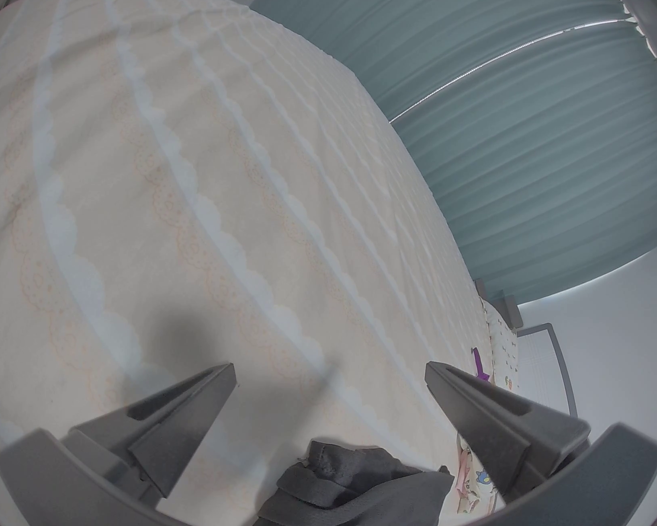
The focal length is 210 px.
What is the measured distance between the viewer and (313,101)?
0.943 ft

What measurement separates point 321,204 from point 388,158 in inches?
16.18

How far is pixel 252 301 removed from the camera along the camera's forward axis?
11.9 centimetres

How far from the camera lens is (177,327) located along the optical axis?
0.084 m

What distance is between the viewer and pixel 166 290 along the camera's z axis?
86 mm

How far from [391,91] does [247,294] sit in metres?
1.505

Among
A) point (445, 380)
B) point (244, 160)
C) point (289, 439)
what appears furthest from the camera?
point (244, 160)

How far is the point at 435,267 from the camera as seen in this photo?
0.469 m

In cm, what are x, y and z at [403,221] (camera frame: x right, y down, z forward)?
(14.6, -8.0, 38.9)

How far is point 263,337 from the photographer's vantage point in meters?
0.116

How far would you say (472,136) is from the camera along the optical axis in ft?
3.247

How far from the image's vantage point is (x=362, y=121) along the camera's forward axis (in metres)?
0.464

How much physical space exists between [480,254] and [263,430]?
1.709m

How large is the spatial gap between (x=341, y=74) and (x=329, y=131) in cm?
58.4

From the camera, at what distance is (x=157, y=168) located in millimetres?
95

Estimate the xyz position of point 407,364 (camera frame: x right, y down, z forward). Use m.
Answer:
(0.095, 0.122, 0.226)

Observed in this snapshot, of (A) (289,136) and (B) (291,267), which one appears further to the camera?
(A) (289,136)

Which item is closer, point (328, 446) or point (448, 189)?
point (328, 446)

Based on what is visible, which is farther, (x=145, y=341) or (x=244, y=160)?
(x=244, y=160)

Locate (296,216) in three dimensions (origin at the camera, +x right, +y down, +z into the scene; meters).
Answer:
(-0.026, -0.039, 0.171)

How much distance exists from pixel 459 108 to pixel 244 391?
1537 mm

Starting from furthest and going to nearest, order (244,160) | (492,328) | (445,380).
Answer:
(492,328)
(244,160)
(445,380)
